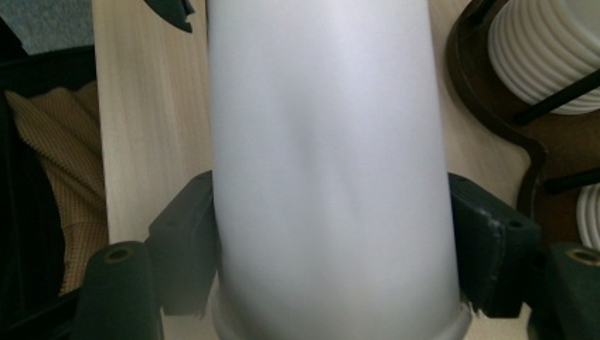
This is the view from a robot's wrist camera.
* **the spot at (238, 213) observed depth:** 62 mm
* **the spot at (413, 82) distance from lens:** 57 mm
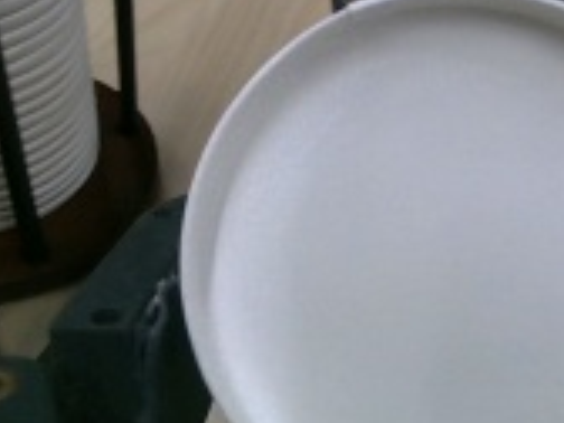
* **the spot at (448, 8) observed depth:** 75 mm
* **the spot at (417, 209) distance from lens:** 77 mm
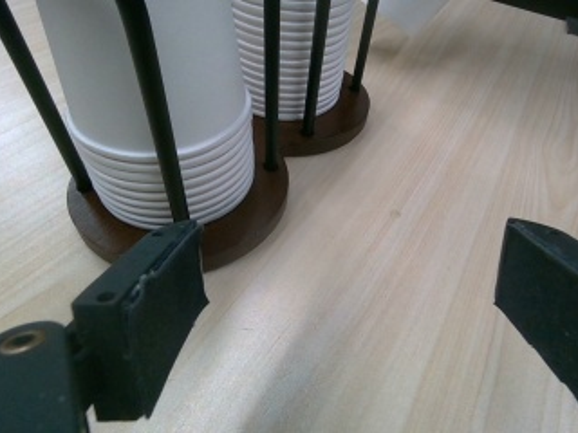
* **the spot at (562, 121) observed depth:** 283 mm
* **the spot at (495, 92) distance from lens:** 305 mm
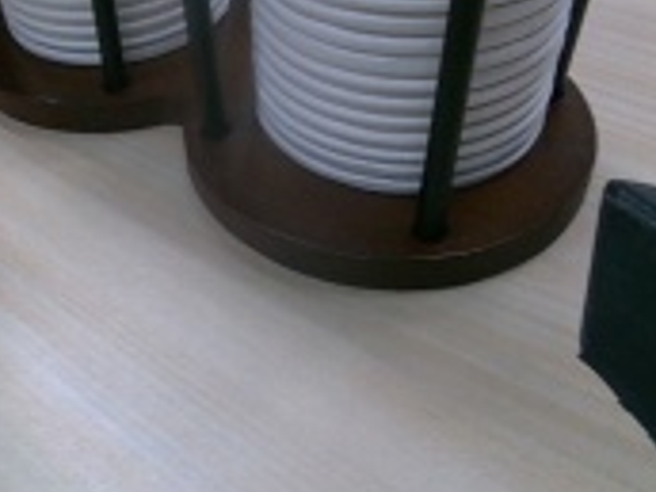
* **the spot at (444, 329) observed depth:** 190 mm
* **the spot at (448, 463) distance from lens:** 169 mm
